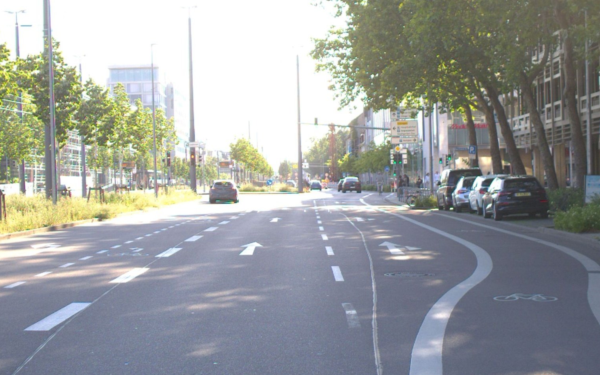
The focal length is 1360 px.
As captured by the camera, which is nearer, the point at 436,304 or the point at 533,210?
the point at 436,304

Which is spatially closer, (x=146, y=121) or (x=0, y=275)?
(x=0, y=275)

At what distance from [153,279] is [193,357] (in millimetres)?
8748

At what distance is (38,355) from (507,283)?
9.31 metres

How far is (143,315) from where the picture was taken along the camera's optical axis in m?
15.3

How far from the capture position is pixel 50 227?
1451 inches

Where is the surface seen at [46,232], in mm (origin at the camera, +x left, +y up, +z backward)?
(6670, -1160, -35492)

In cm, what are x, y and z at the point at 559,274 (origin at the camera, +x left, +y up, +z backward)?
(-398, -133, -2091)

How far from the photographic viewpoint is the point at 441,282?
64.7 ft

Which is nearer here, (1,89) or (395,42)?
(1,89)

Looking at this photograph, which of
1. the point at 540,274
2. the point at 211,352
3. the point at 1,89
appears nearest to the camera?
the point at 211,352

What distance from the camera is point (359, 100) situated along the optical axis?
78.7m

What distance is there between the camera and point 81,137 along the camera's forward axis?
46977mm

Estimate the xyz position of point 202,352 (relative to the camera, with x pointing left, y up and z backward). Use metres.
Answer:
(0.88, -1.48, -12.16)

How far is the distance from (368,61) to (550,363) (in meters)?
56.5

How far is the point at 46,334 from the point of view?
1349 cm

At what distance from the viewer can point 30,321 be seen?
1469 centimetres

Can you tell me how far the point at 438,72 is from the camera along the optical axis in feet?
188

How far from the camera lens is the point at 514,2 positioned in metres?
40.1

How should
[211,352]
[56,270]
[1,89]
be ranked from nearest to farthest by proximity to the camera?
[211,352] → [56,270] → [1,89]

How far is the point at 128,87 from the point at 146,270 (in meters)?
45.3

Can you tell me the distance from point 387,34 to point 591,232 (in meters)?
26.8

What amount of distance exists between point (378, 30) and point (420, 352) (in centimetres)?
5318
